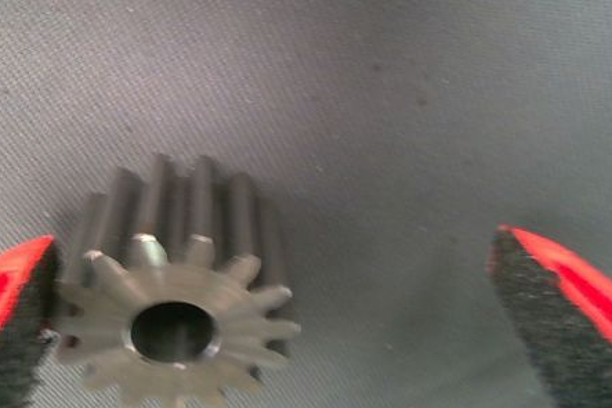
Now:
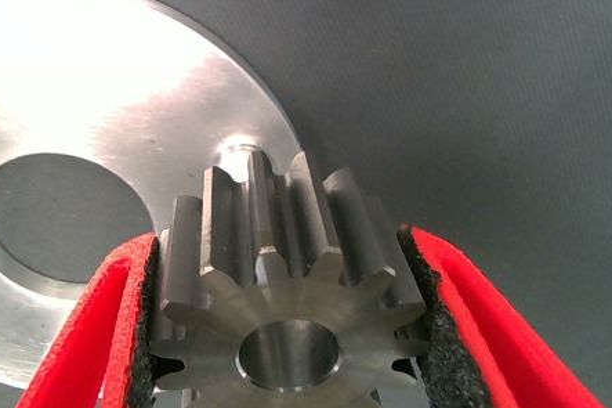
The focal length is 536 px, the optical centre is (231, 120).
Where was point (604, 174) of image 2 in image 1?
[272, 148]
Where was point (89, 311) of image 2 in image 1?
on the gripper
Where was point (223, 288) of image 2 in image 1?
moved
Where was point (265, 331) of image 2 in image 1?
on the gripper
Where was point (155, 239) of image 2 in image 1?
on the gripper
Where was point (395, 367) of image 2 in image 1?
on the gripper
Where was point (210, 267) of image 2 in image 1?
on the gripper
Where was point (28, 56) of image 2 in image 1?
out of view
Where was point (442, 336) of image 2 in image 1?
on the gripper
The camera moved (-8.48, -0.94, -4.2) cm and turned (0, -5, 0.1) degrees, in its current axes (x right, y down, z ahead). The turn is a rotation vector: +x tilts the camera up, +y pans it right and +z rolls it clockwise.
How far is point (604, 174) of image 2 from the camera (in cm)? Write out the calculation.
Match in image 1: (272, 148)
Lens distortion: too large to triangulate
Depth by eye ≈ 14.3 cm
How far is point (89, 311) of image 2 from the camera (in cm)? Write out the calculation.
Match in image 1: it moves with the camera, so can't triangulate
Depth by eye ≈ 7.4 cm
